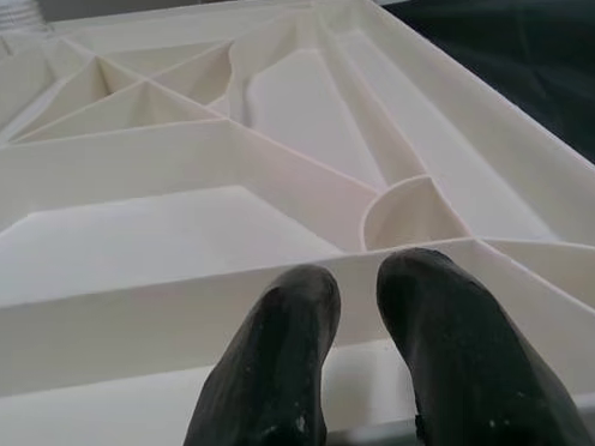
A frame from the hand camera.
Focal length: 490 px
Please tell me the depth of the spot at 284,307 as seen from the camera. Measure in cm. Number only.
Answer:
7.6
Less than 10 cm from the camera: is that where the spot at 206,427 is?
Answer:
Yep
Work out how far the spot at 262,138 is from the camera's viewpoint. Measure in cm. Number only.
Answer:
19.0
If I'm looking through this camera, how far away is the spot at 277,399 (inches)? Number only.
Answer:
2.4
